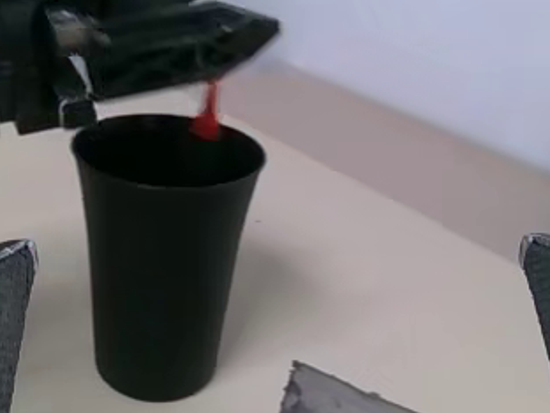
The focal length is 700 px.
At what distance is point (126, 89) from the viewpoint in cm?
23.7

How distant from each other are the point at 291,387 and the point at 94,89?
0.149 metres

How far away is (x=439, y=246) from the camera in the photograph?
0.483 meters

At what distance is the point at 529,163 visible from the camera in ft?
2.128

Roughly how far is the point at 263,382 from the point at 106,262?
105mm

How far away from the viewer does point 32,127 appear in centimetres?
23.9

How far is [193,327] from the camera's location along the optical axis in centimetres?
29.9

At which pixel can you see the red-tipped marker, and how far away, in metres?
[205, 117], 0.308 metres

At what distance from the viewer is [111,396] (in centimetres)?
31.2

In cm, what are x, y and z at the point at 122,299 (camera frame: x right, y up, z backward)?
(-6.3, -3.8, -28.4)

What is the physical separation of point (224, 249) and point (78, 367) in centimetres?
10.1

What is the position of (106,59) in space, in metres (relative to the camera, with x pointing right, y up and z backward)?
(-0.055, 0.048, -0.227)

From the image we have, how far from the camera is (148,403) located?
1.024 ft

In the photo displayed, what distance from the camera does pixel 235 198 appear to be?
0.272 metres
